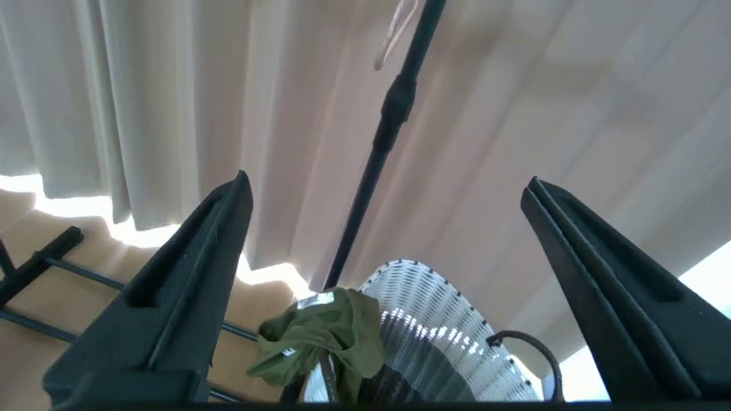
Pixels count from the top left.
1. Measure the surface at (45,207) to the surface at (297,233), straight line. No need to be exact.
69 centimeters.
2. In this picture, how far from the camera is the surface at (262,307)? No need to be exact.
97 centimeters.
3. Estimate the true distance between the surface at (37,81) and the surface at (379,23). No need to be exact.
73 centimeters.
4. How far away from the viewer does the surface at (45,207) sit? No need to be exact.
100 centimeters.
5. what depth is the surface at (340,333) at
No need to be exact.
50 centimeters.
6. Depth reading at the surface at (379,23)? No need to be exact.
64 centimeters.
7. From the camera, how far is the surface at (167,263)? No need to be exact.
12 centimeters.
